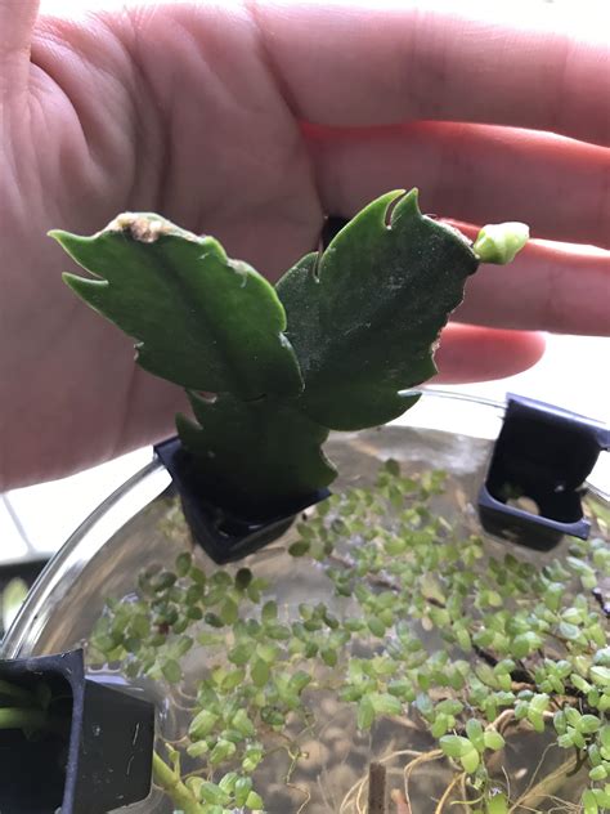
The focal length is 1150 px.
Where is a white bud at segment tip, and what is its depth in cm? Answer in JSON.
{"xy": [501, 242], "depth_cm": 16.3}
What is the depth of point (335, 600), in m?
0.236
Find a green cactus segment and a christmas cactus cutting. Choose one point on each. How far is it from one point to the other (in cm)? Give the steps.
Green cactus segment: pixel (185, 308), depth ≈ 17.5 cm
Christmas cactus cutting: pixel (283, 336), depth ≈ 17.8 cm
Offset in the image plane ≈ 1.5 cm
Depth offset = 17.8 − 17.5 = 0.3 cm
Straight-line distance = √(offset in the image plane² + depth offset²) = √(1.5² + 0.3²) = 1.5 cm
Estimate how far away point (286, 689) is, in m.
0.210
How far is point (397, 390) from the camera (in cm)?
18.8
